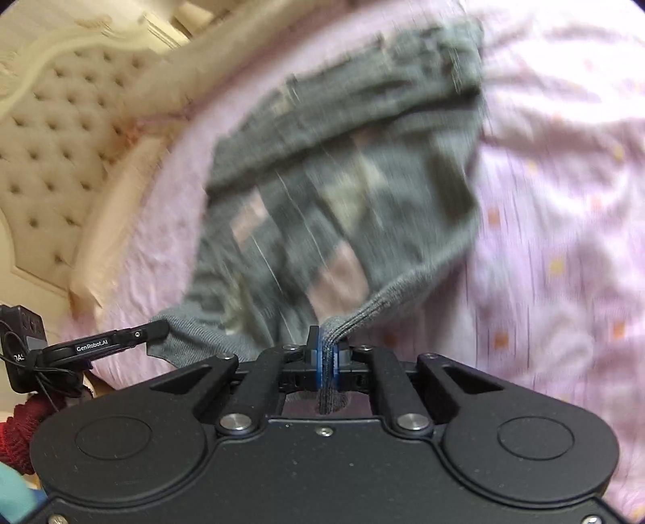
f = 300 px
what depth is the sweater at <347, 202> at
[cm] 27.1cm
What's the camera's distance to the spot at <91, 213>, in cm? 84.4cm
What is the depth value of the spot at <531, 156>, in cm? 18.7cm
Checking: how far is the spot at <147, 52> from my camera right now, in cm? 108.1cm
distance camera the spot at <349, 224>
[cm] 25.8cm
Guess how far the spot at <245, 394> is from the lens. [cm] 6.8cm
